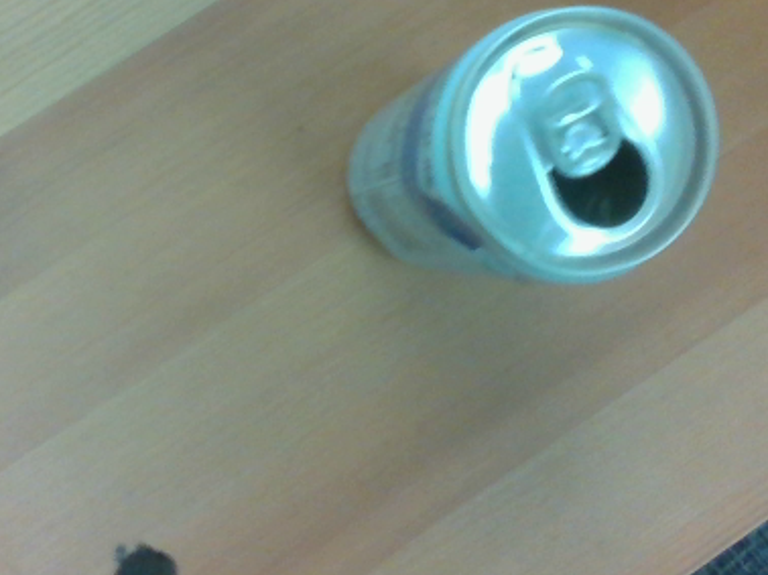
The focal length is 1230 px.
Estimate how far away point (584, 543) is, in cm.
36.3
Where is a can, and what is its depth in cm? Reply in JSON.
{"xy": [551, 159], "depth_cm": 24.2}
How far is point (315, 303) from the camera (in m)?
0.365
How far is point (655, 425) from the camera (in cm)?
36.9
